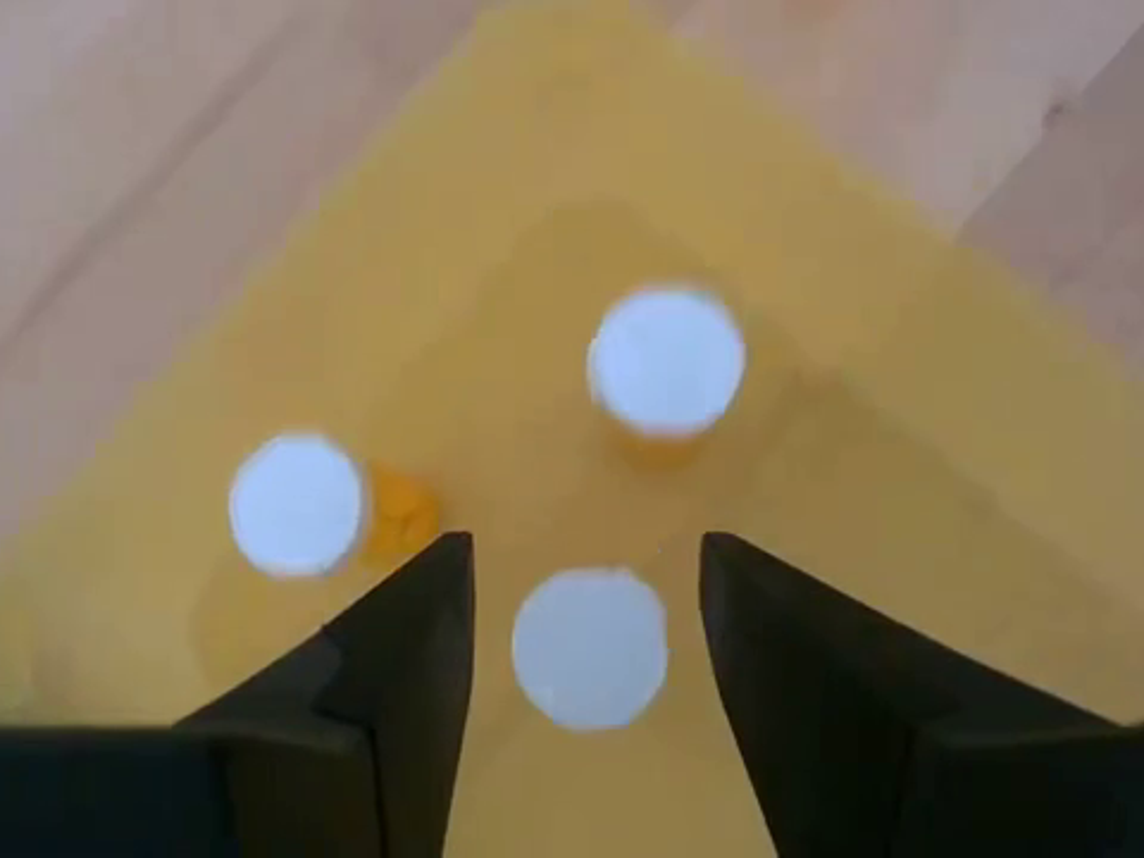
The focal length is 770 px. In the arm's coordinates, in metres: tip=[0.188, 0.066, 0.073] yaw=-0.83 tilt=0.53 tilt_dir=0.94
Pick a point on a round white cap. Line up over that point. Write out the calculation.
Round white cap: pixel (592, 635)
Where the gripper would land: (595, 570)
Error right in the image ≈ -0.001 m
Error up in the image ≈ -0.010 m
Image right, in the arm's axes = (cos(yaw), sin(yaw)) = (cos(-0.83), sin(-0.83)) = (0.675, -0.738)
Image up, in the arm's axes = (-sin(yaw), cos(yaw)) = (0.738, 0.675)
Move = error right * image right + error up * image up = -0.001 * (0.675, -0.738) + (-0.010) * (0.738, 0.675) = (-0.008, -0.006) m
Target = tip + move = (0.188, 0.066) + (-0.008, -0.006) = (0.180, 0.060) m
Distance to move = sqrt((-0.008)^2 + (-0.006)^2) = 0.010 m
Lined up to begin with (within 0.02 m)? 0.010 < 0.02, so yes
